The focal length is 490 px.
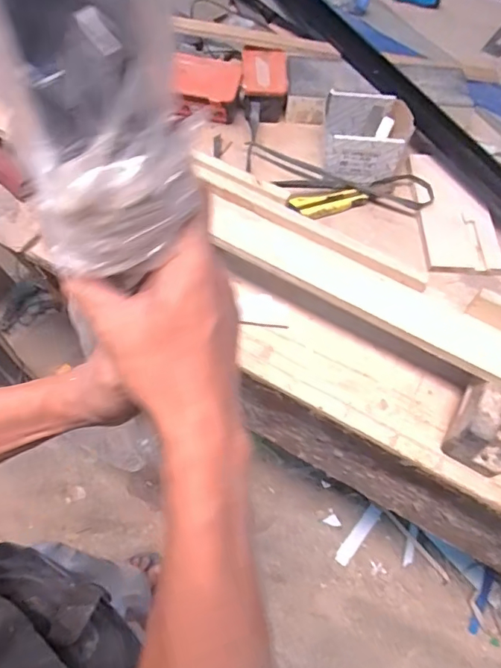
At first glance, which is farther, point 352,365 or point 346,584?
point 346,584

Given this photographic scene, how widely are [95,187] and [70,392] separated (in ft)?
0.610

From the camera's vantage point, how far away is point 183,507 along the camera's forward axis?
253 mm

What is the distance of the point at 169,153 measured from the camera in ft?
0.705

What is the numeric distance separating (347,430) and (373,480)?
23.0cm

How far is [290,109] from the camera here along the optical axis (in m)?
0.873

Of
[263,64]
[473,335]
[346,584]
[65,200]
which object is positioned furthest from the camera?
[346,584]

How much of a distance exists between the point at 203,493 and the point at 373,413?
17.12 inches

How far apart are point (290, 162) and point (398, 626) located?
1126 millimetres

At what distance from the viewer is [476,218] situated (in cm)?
78.9

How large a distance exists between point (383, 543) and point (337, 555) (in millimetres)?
129

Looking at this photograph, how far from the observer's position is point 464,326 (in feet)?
2.009

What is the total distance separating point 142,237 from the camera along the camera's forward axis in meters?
0.241

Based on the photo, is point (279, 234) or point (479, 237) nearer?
point (279, 234)

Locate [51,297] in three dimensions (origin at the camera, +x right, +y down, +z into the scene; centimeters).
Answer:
(-63.6, -11.6, 156.6)

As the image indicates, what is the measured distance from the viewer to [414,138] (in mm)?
853

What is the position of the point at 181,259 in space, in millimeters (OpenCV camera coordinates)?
(-36, -39, 256)

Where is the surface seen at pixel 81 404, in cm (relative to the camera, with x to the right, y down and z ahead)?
(-12.1, 5.0, 35.0)

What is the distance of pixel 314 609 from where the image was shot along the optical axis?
123.2cm

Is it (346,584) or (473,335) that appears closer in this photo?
(473,335)

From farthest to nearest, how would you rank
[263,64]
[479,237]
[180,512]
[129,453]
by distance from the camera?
[129,453], [263,64], [479,237], [180,512]

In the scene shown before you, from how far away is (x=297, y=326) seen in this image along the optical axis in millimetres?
701

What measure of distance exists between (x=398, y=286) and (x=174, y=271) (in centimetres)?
43.3
